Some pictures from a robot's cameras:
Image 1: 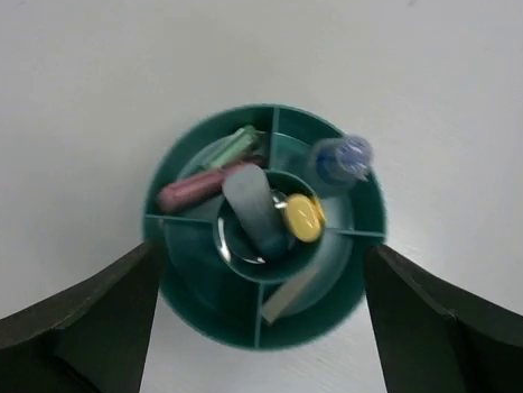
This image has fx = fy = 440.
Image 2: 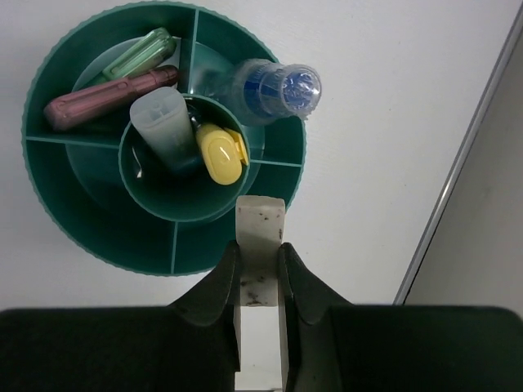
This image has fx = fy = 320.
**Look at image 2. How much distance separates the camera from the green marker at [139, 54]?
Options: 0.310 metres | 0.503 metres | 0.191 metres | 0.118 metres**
0.191 metres

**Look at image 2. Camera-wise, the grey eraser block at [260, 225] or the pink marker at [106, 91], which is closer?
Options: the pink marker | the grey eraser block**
the grey eraser block

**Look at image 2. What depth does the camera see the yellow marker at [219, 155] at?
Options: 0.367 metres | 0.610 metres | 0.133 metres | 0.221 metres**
0.133 metres

